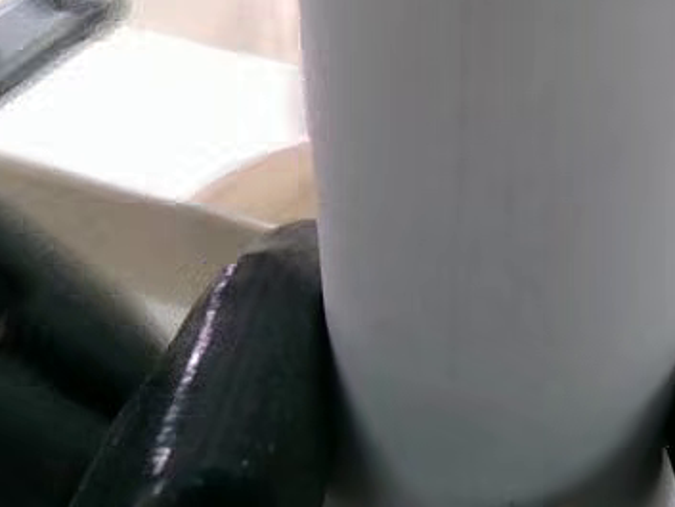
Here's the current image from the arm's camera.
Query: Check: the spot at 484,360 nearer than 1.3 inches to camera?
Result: no
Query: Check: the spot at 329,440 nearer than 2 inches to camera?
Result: no
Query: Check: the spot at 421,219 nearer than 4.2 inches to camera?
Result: yes
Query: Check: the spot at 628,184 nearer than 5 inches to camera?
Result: yes
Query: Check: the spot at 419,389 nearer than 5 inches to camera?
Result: yes
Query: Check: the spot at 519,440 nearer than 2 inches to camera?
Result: no
